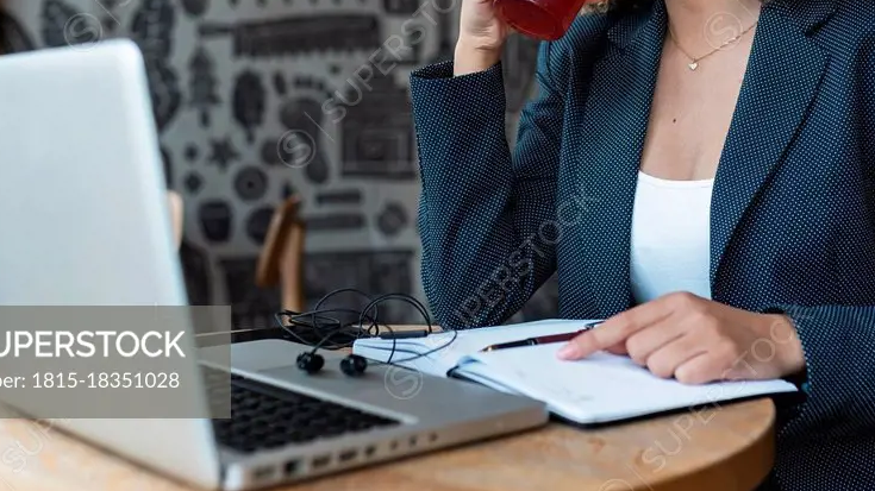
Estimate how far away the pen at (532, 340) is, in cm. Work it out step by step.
Opposite edges: (481, 350), (595, 325)
Physical span across the line of sight ≈ 10.8 cm
Apparent span = √((595 - 481)² + (350 - 325)²) = 117 px
Focal length ≈ 1200 px
Distance = focal length × physical span / apparent span = 1200 × 10.8 / 117 = 110.8 cm
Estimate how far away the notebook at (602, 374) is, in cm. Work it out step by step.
Opposite edges: (353, 347), (797, 388)
Physical span across the line of sight ≈ 36.2 cm
Apparent span = √((797 - 353)² + (388 - 347)²) = 446 px
Distance = focal length × physical span / apparent span = 1200 × 36.2 / 446 = 97.4 cm
